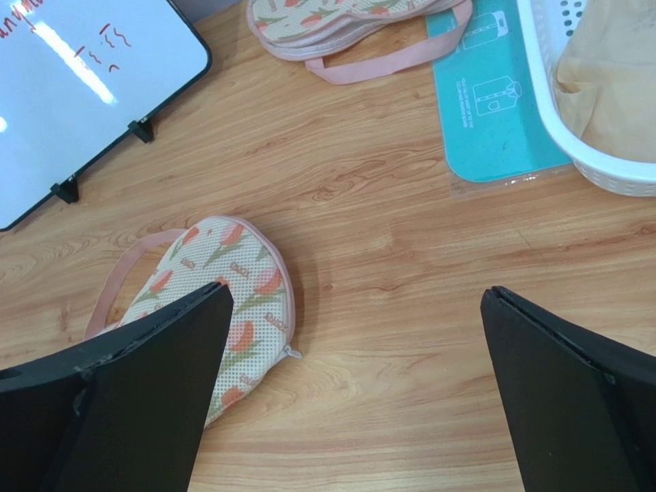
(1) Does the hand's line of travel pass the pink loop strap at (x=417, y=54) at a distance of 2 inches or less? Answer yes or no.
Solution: No
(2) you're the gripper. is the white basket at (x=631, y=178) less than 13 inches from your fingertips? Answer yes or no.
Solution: Yes
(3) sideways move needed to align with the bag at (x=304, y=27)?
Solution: Just about 2.3 inches to the left.
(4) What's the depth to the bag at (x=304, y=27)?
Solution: 19.7 inches or so.
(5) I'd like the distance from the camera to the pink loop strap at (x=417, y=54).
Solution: Its depth is about 17.6 inches.
